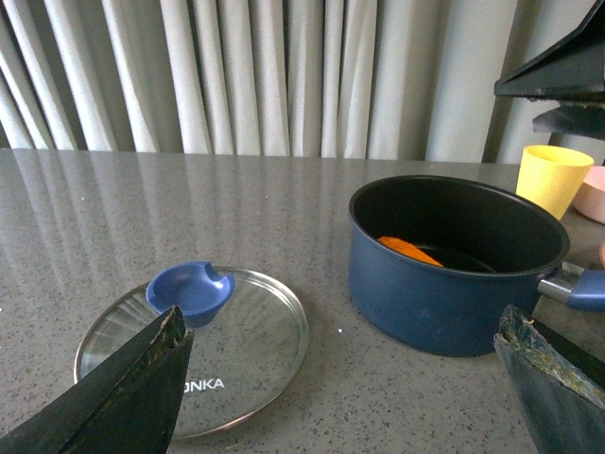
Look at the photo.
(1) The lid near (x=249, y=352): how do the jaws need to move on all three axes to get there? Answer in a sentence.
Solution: Go 4.9 centimeters left, 15.4 centimeters down and 12.6 centimeters forward.
